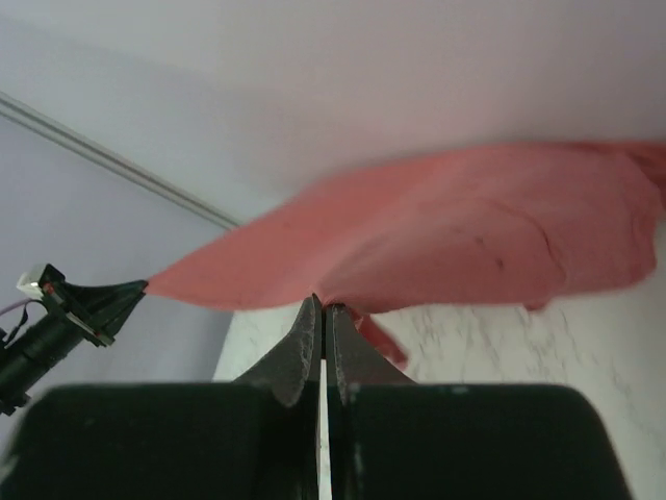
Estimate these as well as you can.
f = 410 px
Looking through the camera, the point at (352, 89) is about 17.9 in away.
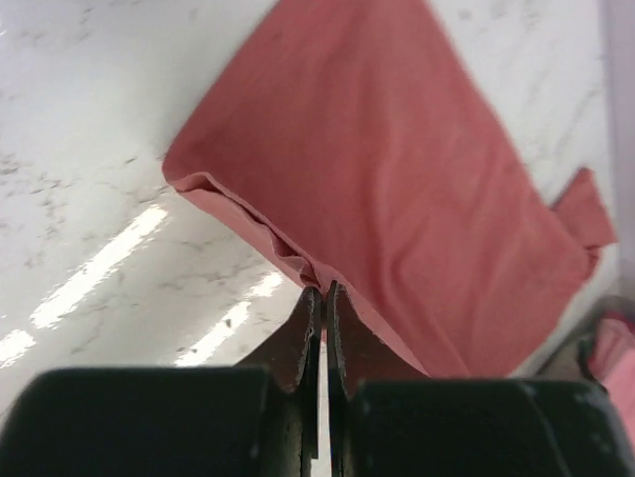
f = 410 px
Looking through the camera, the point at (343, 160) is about 12.6 in away.
